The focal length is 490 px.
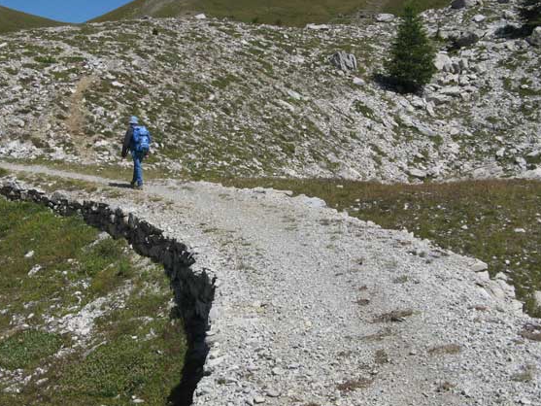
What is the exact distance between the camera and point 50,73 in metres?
39.2

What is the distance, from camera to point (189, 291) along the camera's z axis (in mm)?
15757

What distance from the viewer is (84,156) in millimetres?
31541

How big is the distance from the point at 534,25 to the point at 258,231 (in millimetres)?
56855

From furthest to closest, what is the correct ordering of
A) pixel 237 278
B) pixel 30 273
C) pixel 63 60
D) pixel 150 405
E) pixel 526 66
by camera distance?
pixel 526 66 → pixel 63 60 → pixel 30 273 → pixel 237 278 → pixel 150 405

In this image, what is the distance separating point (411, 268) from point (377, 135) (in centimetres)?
3217

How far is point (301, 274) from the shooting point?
49.1ft

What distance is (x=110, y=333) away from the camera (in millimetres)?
14904

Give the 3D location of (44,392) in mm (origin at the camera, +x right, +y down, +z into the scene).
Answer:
(-6098, 5120, 12950)

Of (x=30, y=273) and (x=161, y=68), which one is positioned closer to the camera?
(x=30, y=273)

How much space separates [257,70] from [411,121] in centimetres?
1622

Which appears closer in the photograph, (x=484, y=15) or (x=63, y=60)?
(x=63, y=60)

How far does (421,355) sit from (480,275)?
6.04m

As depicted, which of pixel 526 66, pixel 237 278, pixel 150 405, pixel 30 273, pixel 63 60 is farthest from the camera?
pixel 526 66

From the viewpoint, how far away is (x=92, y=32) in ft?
165

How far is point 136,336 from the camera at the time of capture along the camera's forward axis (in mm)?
14442

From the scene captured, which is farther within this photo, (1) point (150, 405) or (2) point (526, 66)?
(2) point (526, 66)

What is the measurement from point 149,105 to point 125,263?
2274 cm

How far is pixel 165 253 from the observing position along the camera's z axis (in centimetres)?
1778

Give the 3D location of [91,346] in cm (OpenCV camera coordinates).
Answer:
(-541, 434, 1460)

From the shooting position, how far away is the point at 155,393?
12.1 m

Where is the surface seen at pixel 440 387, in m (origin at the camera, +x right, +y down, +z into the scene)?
(3.29, 3.56, 9.34)

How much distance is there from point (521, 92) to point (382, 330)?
48819 millimetres
